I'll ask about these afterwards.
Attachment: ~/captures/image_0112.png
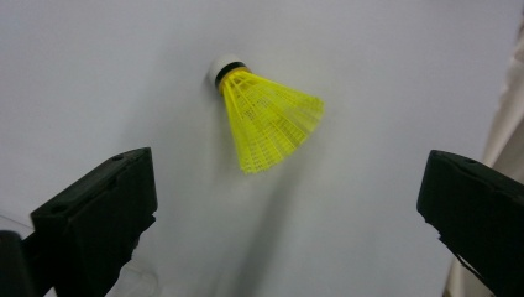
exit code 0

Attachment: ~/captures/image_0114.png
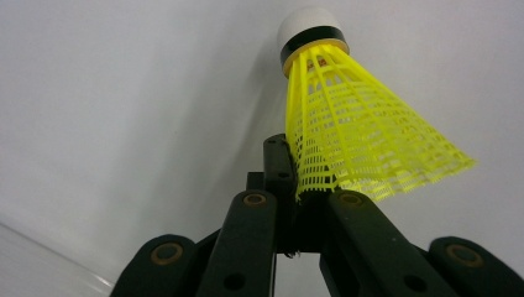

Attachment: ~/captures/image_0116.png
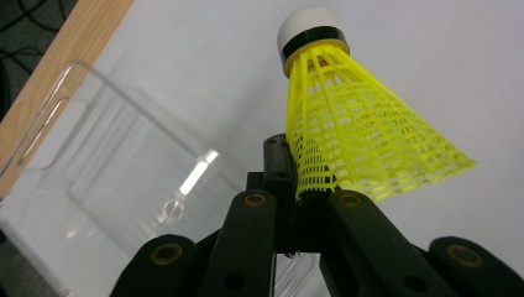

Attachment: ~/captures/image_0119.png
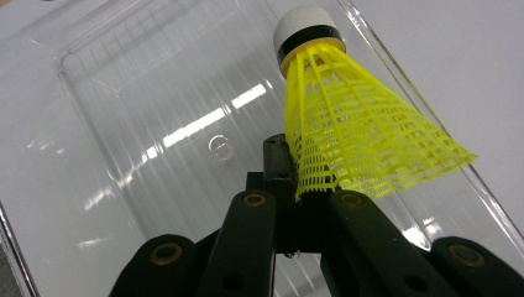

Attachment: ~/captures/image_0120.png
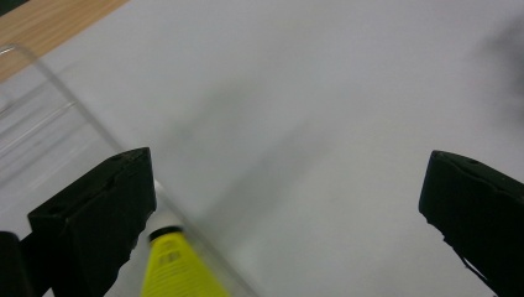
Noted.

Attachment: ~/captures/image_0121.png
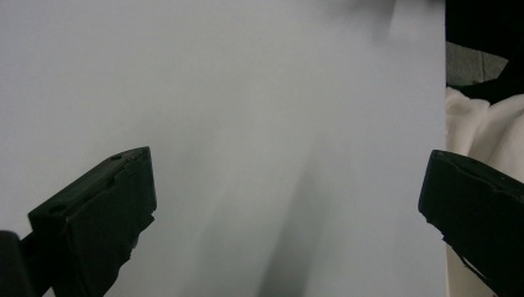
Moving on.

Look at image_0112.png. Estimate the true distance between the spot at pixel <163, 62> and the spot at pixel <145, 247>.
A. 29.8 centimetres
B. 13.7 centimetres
B.
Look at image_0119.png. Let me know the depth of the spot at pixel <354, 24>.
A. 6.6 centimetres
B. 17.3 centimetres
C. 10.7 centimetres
B.
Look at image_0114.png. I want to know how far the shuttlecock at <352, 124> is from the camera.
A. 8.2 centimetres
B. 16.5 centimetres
A.
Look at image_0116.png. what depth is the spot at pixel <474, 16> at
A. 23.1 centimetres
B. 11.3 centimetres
A.
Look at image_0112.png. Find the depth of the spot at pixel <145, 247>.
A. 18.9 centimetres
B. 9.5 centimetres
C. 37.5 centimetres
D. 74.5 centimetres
A.
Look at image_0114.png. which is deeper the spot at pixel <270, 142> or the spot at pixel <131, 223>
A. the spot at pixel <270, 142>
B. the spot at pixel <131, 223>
B.
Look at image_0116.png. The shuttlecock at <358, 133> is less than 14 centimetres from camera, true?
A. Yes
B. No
A.
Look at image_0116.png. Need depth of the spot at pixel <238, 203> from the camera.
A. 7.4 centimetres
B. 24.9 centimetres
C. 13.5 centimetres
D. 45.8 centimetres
A.
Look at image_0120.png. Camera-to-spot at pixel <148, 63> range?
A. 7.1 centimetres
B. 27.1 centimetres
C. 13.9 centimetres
B.
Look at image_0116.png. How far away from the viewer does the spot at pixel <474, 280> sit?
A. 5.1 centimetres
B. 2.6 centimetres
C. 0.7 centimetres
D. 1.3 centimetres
A.
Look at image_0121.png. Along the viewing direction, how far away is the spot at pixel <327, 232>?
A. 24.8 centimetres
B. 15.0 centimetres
B.
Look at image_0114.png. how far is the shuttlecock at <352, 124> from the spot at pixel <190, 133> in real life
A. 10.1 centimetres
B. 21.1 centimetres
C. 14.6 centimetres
A.
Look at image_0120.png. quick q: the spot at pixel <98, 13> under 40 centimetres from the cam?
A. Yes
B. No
A.
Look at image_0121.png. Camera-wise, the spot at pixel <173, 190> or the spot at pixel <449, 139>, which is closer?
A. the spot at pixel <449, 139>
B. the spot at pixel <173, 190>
B.
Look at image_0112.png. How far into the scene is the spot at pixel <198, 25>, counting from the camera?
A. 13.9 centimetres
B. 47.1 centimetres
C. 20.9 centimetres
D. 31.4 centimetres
C.
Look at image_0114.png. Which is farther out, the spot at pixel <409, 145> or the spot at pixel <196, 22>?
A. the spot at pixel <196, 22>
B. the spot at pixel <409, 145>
A.
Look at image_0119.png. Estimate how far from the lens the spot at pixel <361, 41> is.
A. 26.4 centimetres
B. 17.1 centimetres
B.
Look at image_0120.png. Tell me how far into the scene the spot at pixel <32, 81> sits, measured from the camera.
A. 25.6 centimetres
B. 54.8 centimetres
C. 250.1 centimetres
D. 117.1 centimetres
A.
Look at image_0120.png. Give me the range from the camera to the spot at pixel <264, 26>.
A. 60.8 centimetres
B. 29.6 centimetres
B.
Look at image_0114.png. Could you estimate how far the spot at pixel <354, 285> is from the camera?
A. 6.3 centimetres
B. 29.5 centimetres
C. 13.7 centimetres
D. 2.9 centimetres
A.
